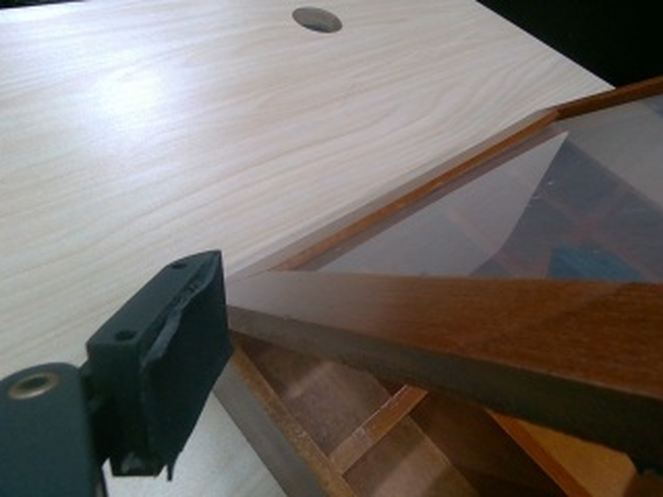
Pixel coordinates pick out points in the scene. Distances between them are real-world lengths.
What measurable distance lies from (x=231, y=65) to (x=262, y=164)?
0.117 meters

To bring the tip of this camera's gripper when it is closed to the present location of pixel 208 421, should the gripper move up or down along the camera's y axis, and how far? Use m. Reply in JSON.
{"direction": "down", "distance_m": 0.066}

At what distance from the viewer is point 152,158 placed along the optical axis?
0.918ft

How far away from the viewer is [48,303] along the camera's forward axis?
21.0cm

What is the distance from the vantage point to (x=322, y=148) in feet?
1.047

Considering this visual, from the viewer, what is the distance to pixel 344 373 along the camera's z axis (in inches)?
8.38

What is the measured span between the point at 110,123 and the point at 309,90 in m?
0.150

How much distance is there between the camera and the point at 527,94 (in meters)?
0.436

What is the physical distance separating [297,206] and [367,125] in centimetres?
10.9

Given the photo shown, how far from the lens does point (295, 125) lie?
1.080 feet

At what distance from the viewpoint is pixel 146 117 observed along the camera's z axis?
11.91 inches

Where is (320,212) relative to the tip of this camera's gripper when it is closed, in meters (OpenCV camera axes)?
(-0.019, -0.030, 0.168)

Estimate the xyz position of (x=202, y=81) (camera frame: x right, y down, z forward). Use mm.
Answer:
(-97, -125, 338)

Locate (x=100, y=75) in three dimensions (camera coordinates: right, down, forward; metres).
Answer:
(-0.162, -0.122, 0.318)

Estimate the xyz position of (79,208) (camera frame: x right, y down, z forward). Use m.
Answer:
(-0.137, -0.022, 0.247)

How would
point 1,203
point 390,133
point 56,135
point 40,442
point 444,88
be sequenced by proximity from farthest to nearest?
point 444,88 > point 390,133 > point 56,135 > point 1,203 > point 40,442

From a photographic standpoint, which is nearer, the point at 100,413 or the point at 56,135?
the point at 100,413

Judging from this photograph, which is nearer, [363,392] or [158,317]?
[158,317]

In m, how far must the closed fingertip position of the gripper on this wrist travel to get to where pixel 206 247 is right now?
0.156

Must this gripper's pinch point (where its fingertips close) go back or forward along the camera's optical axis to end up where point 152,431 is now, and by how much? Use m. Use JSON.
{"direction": "back", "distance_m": 0.045}

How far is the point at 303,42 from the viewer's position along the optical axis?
0.406 m

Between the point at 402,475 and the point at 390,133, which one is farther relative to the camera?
the point at 390,133

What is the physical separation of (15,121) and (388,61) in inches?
11.79

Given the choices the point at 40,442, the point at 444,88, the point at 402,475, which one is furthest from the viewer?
the point at 444,88

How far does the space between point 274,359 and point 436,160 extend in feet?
0.668

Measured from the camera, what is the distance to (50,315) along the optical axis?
207mm

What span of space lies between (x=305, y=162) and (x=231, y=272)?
0.103 metres
